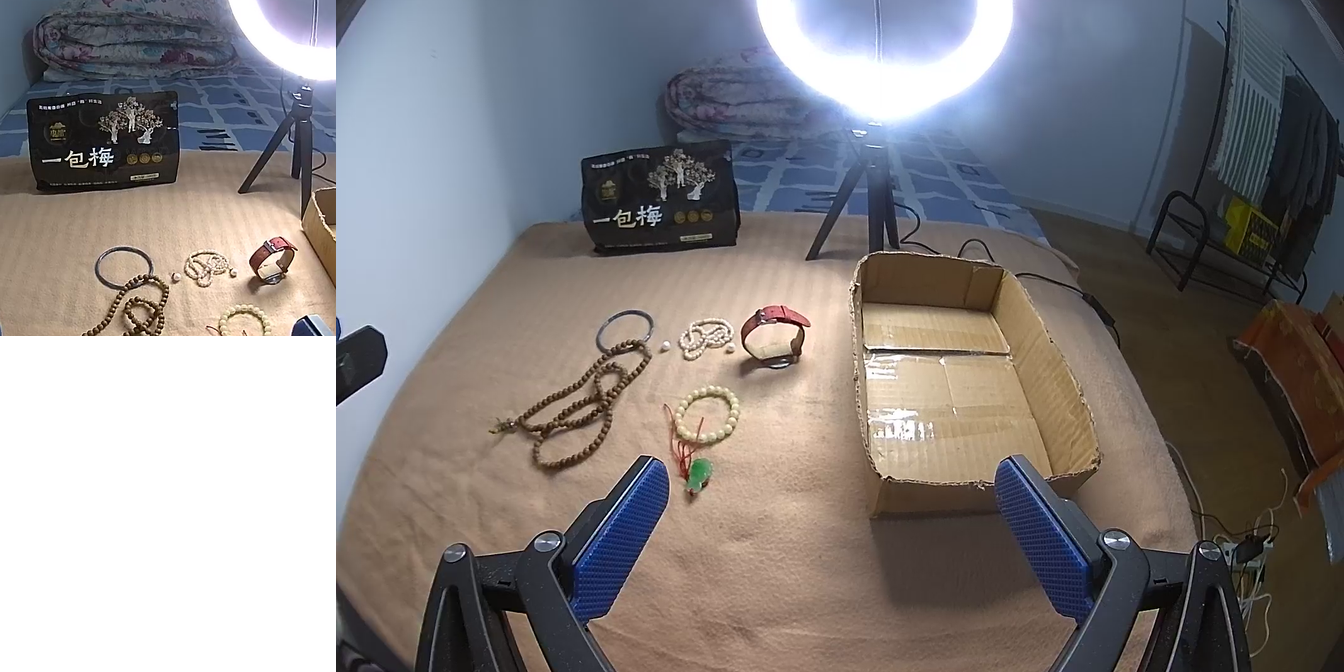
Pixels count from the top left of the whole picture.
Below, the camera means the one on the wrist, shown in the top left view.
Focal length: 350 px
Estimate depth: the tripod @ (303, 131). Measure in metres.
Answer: 0.474 metres
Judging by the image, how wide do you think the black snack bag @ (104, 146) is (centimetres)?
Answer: 15.3 centimetres
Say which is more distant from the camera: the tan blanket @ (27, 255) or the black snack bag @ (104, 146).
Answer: the black snack bag
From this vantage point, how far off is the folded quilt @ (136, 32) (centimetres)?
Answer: 107.0 centimetres
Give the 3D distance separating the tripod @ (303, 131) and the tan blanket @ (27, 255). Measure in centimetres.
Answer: 43.0 centimetres
